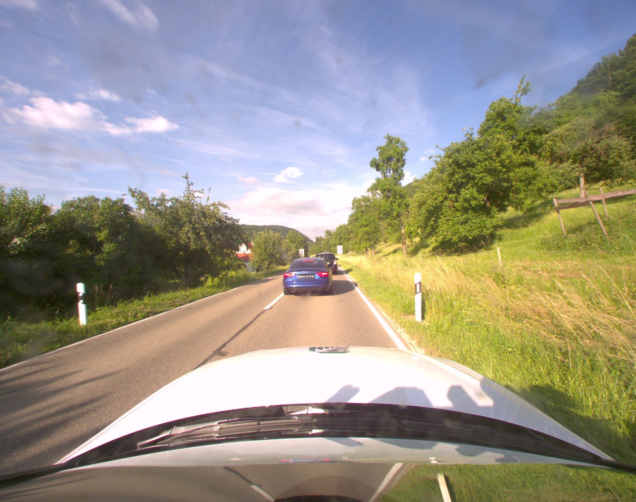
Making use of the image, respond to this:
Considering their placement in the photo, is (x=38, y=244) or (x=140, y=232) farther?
(x=140, y=232)

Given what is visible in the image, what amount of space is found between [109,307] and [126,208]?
4478 mm

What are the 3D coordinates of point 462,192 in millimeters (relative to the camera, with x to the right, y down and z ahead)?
(7459, -2988, 12568)

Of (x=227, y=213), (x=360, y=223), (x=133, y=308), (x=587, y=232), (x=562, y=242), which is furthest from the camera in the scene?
(x=360, y=223)

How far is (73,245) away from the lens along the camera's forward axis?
8.61m

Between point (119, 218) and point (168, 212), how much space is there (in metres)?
6.07

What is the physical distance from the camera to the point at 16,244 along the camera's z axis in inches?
289

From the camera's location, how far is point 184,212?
15896mm

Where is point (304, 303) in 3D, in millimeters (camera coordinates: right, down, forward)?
(-394, 1592, 7662)

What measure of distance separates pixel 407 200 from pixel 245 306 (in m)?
14.8

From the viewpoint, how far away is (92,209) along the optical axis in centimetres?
909

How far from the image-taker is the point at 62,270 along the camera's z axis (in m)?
8.37

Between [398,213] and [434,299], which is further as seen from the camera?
[398,213]

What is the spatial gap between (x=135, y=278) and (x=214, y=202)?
8.13 metres

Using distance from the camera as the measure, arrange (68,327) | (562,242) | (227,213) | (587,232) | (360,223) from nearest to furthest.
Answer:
(68,327) → (587,232) → (562,242) → (227,213) → (360,223)

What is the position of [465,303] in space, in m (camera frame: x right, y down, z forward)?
(3.38, 1.20, 5.57)

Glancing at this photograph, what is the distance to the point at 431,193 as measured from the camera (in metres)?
14.4

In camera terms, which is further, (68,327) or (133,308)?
(133,308)

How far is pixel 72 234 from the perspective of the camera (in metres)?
8.50

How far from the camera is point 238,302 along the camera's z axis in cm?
818

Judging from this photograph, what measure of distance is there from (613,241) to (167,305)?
13.7m

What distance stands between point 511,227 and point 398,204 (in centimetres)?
737

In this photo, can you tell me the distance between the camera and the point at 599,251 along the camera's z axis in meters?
7.25
